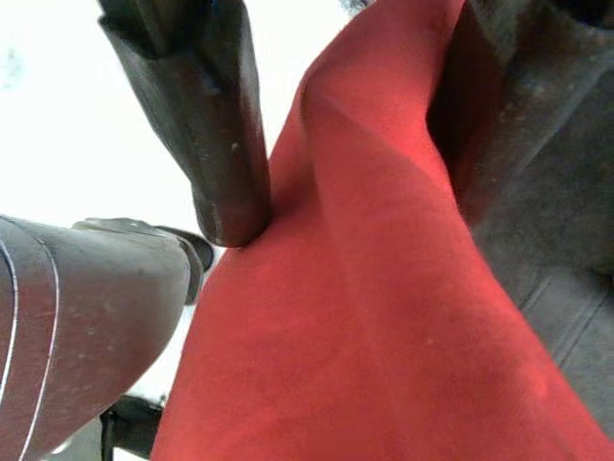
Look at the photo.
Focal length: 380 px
> Which object has the greater depth, pixel (578, 225) or pixel (193, 87)?
Pixel (578, 225), I'd say.
> I want the one farther from the camera, pixel (450, 363) or pixel (35, 62).
Pixel (35, 62), it's more distant.
> What's the distance from my viewpoint to pixel (85, 145)?
Around 57 cm.
> Measured from the camera, is pixel (399, 207) farther than pixel (128, 163)?
no
